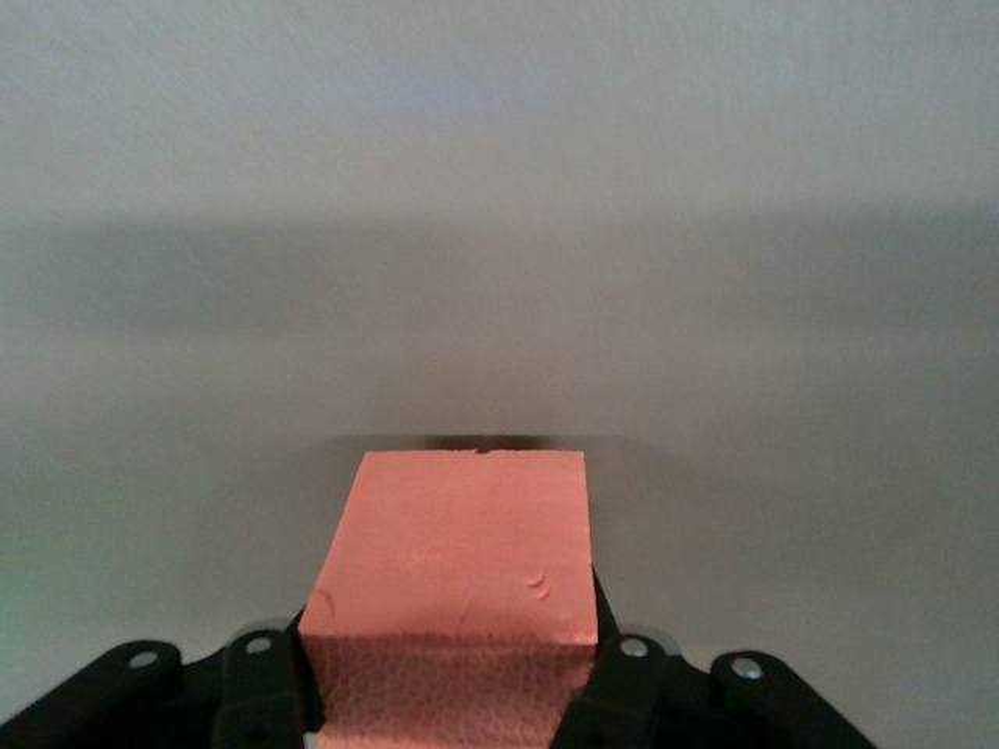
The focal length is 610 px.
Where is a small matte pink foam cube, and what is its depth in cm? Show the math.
Location: (448, 624)
Endpoints: (309, 599), (593, 599)
Apparent size = 593 - 309 = 284 px
Actual size ~ 5.7 cm
Distance from the camera = focal length * actual size / apparent size = 610 * 5.7 / 284 = 12.2 cm
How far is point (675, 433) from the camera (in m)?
0.179
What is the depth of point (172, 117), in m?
0.152
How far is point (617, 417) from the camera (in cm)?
17.7
